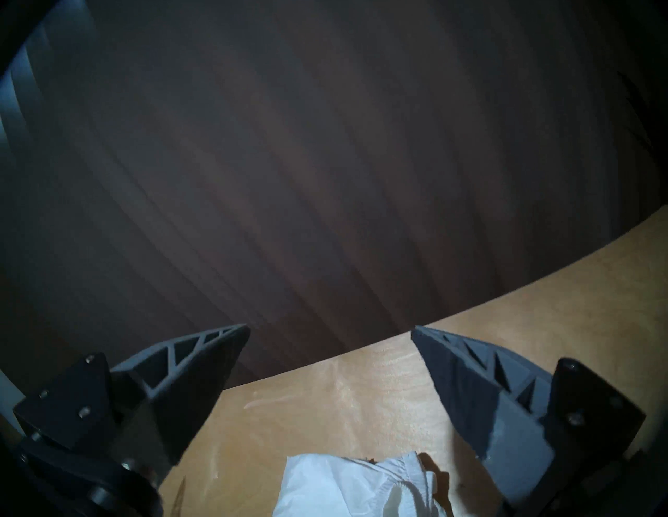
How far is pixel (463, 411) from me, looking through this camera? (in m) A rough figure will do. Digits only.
0.07
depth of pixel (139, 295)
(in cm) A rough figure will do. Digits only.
105
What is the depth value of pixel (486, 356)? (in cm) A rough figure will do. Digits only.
8
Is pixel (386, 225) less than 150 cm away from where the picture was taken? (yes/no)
Yes.
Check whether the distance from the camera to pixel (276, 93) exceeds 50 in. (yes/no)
No.
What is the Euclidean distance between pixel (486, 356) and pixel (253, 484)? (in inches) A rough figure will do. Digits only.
14
